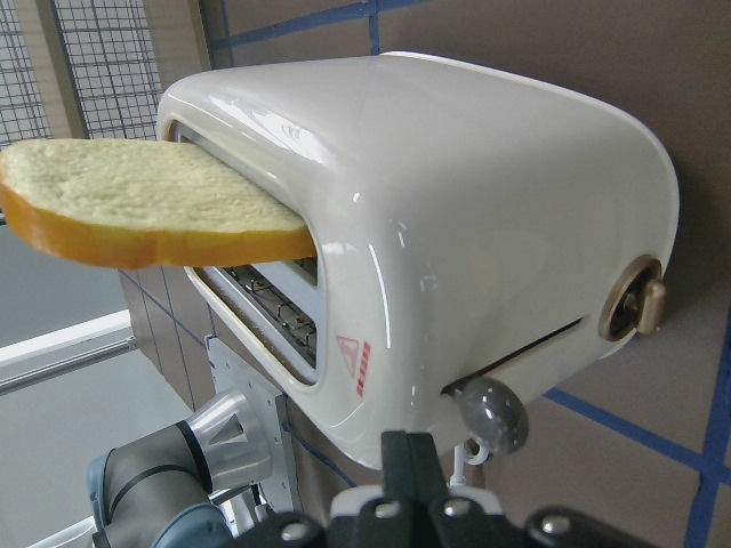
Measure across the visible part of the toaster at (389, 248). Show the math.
Real size ≈ 24.2 cm
Edges: (197, 289), (677, 189)
Size in pixels = sqrt((677 - 197)^2 + (289 - 189)^2) = 490 px
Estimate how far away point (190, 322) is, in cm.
101.3
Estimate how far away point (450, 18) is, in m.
0.312
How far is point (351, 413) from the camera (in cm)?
19.1
